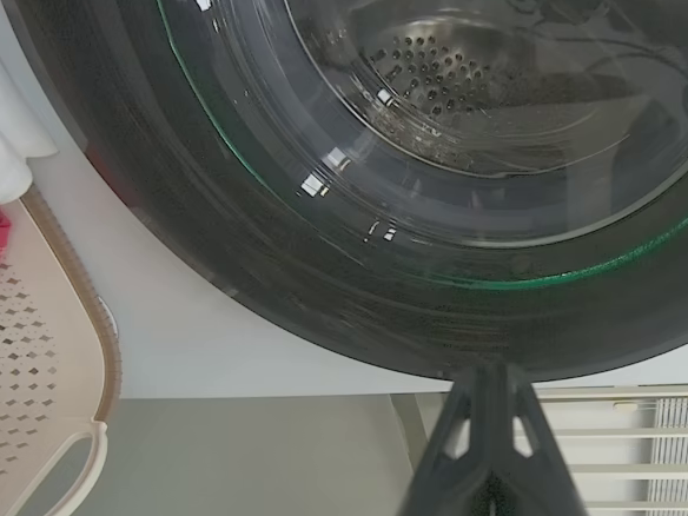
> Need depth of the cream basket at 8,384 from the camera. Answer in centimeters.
52.8 cm.
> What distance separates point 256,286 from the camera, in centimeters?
42.2 cm.
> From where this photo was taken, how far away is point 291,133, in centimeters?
41.6 cm.
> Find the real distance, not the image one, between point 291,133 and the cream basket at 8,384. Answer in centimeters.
32.1 cm.
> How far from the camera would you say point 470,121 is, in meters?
0.402 m.
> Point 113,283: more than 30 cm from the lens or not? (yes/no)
Yes.
